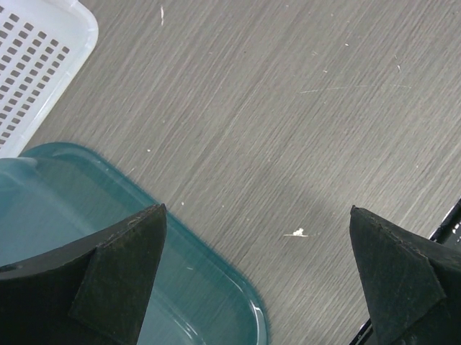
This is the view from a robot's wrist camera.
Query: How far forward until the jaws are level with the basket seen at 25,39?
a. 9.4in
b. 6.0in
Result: a.
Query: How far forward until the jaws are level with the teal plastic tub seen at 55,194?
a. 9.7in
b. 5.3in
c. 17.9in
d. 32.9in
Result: b.
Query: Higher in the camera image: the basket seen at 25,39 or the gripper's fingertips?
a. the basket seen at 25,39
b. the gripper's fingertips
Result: a.
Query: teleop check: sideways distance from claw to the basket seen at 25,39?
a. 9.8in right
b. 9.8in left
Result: b.
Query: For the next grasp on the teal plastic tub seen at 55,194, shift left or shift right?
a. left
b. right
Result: a.
